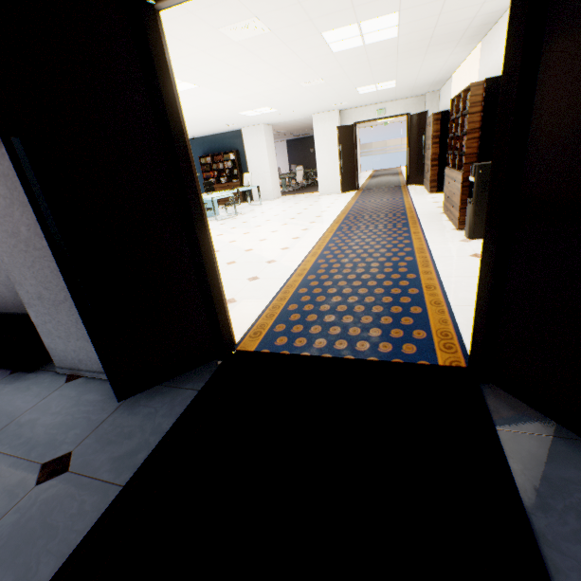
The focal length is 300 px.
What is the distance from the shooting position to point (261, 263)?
16.6 feet

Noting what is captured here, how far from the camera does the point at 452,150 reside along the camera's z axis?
580 cm

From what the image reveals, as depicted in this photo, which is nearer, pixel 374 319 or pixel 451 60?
pixel 374 319

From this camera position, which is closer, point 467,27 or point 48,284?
point 48,284

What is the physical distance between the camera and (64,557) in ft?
4.51

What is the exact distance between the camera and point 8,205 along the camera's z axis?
2.09 metres

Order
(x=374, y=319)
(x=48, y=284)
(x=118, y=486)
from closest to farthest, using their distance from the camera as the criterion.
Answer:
1. (x=118, y=486)
2. (x=48, y=284)
3. (x=374, y=319)

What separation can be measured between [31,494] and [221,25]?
4.50 meters

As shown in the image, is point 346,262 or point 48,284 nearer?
point 48,284

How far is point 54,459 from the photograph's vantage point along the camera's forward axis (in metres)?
1.89

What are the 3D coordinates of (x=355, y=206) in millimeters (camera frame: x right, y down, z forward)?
(1957, -2510, 9010)

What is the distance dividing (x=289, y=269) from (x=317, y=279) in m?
0.66

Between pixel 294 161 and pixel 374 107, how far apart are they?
13705mm

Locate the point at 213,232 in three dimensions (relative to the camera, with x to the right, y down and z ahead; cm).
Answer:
(-205, -155, 812)

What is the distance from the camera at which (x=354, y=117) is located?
11.5 meters

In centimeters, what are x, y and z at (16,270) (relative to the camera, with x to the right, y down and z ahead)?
(-214, -16, 236)

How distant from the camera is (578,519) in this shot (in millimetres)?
1264

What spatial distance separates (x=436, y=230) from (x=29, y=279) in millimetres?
5712

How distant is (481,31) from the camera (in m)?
4.87

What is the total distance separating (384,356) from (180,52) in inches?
179

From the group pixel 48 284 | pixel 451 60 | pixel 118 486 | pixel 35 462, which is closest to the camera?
pixel 118 486

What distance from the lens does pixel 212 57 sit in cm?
430

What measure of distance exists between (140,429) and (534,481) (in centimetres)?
220
